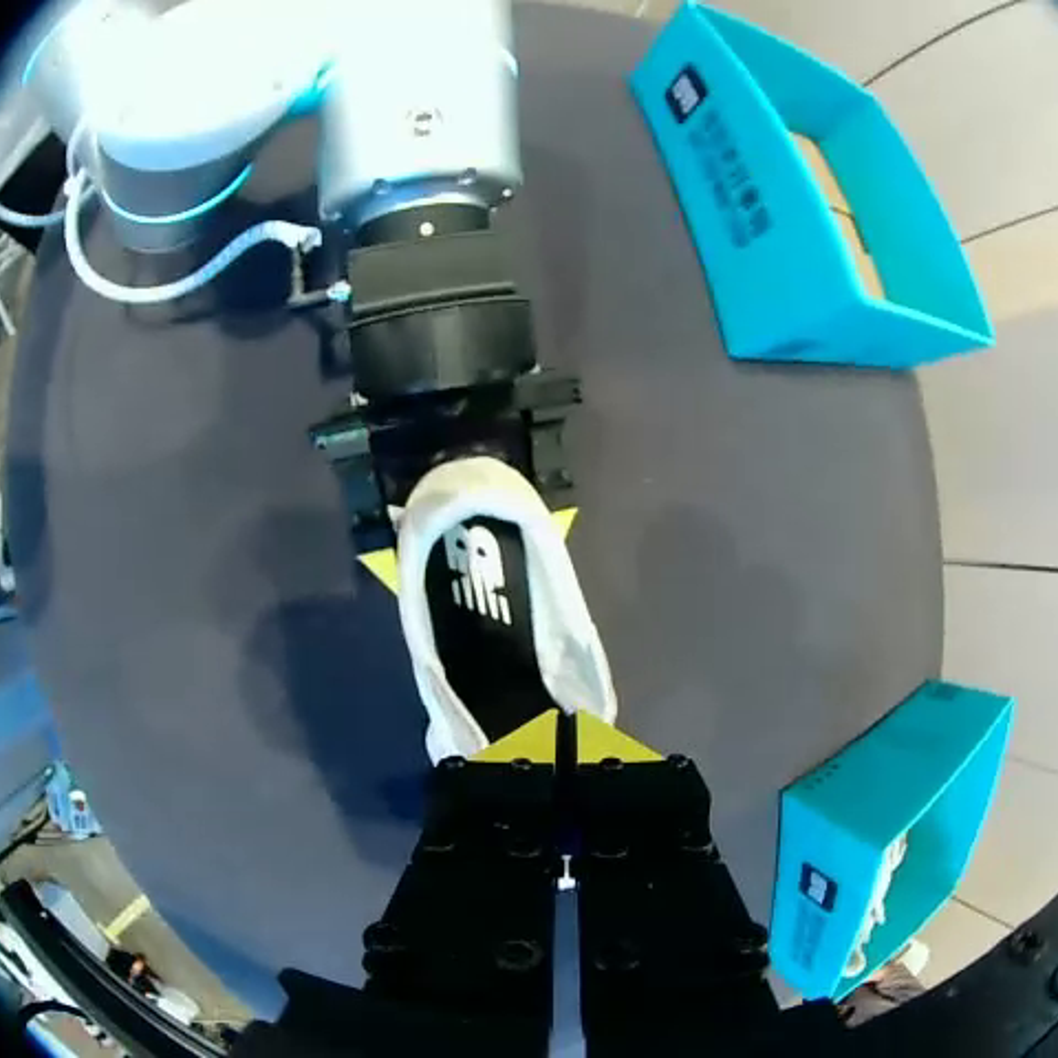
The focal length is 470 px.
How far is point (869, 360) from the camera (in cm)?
37.4
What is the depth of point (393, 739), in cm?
27.4
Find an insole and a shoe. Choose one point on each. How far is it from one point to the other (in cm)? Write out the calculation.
Insole: at (477, 571), depth ≈ 25.1 cm
Shoe: at (497, 622), depth ≈ 25.6 cm
Gap in the image plane ≈ 3.1 cm
Depth gap = 25.6 − 25.1 = 0.5 cm
Straight-line distance = √(gap in the image plane² + depth gap²) = √(3.1² + 0.5²) = 3.1 cm
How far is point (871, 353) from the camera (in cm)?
34.8
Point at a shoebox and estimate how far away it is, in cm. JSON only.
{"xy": [918, 776], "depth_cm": 31.1}
